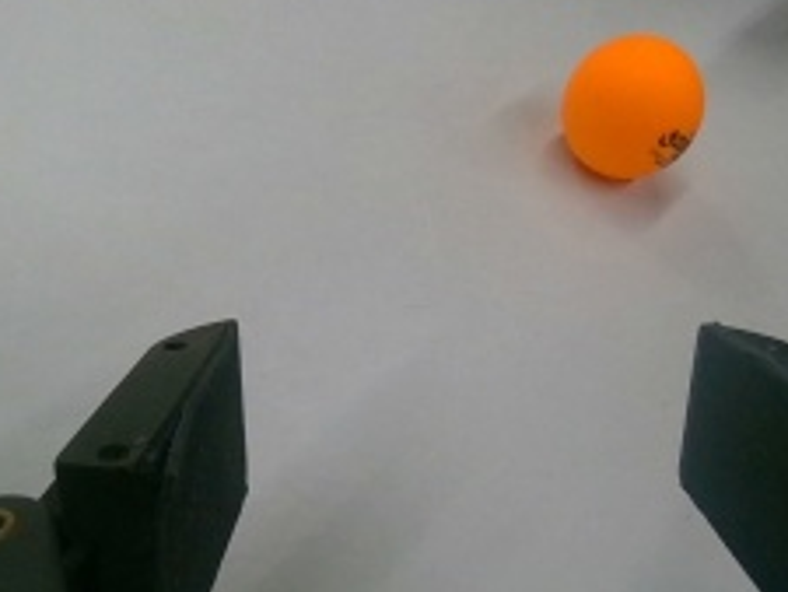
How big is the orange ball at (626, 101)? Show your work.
True size ≈ 3.8 cm
Opposite edges: (584, 59), (678, 153)
Apparent size = √((678 - 584)² + (153 - 59)²) = 133 px
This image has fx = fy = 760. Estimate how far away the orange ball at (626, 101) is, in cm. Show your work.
Distance from the camera = focal length · true size / apparent size = 760 · 3.8 / 133 = 21.7 cm
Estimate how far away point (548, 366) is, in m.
0.19
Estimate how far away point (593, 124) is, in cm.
21.4
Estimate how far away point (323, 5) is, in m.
0.25
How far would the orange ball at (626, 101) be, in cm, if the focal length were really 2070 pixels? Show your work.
Distance from the camera = focal length · true size / apparent size = 2070 · 3.8 / 133 = 59.1 cm
